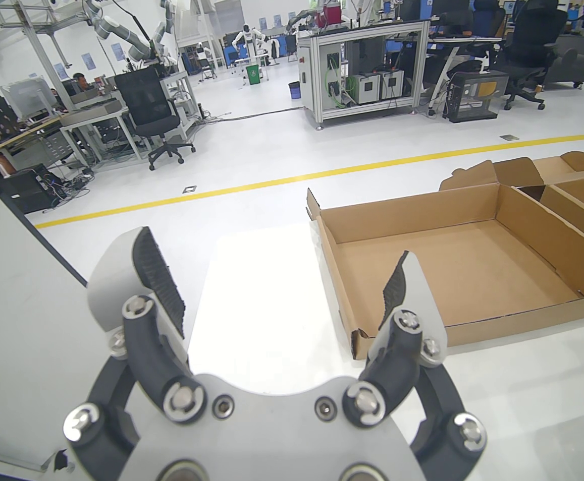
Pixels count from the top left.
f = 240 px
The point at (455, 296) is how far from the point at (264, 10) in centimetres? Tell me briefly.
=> 704.0 centimeters or so.
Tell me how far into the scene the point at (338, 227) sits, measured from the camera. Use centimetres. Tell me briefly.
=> Close to 43.2 centimeters.
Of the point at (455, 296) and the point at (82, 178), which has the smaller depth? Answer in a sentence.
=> That's the point at (455, 296).
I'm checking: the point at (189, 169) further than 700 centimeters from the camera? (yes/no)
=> No
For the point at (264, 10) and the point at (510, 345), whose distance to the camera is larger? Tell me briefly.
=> Looks like the point at (264, 10).
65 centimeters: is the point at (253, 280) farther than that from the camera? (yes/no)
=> No
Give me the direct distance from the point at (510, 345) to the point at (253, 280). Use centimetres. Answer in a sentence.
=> They're about 33.9 centimeters apart.
